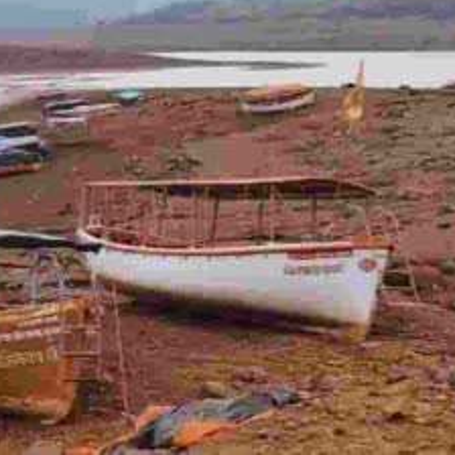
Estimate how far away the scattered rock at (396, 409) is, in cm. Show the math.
Opposite edges: (382, 407), (408, 407)
Actual size ≈ 25.3 cm
Apparent size = 408 - 382 = 26 px
Focal length ≈ 1380 px
Depth = focal length * actual size / apparent size = 1380 * 25.3 / 26 = 1342.8 cm
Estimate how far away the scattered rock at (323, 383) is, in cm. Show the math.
Opposite edges: (310, 382), (337, 384)
Actual size ≈ 29.8 cm
Apparent size = sqrt((337 - 310)^2 + (384 - 382)^2) = 27 px
Depth = focal length * actual size / apparent size = 1380 * 29.8 / 27 = 1523.1 cm
